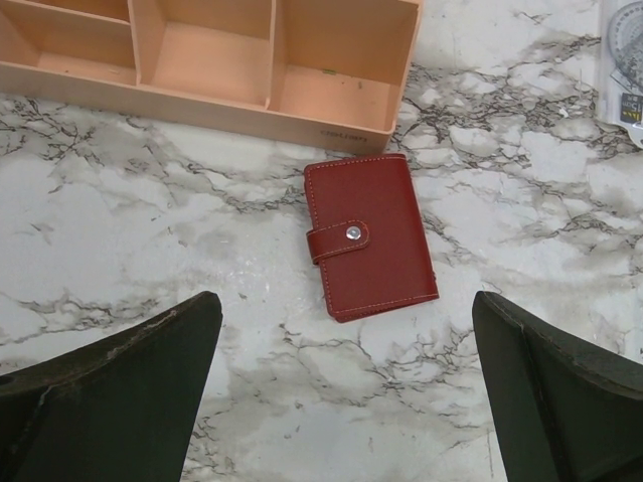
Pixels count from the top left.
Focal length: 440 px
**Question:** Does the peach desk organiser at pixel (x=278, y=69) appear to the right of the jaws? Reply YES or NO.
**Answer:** NO

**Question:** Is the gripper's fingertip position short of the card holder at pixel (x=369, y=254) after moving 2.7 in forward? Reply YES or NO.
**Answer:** YES

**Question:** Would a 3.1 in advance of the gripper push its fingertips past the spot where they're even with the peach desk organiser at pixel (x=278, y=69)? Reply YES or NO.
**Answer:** NO

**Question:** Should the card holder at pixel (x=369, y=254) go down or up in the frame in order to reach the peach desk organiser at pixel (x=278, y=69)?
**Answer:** Up

